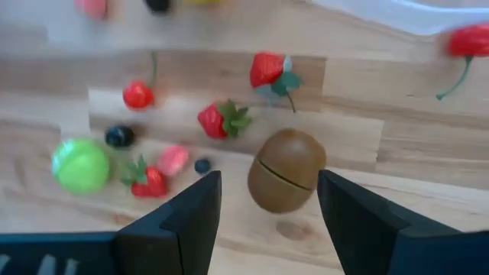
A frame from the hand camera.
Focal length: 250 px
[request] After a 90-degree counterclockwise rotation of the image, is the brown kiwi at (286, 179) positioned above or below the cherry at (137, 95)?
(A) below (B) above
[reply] (B)
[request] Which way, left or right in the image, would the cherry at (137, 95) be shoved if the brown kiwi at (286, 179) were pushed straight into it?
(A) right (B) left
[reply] (B)
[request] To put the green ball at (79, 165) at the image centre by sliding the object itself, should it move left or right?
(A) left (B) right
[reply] (B)
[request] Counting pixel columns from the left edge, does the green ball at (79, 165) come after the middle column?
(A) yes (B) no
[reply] (B)
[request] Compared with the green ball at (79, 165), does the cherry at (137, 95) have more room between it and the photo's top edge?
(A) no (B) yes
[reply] (A)
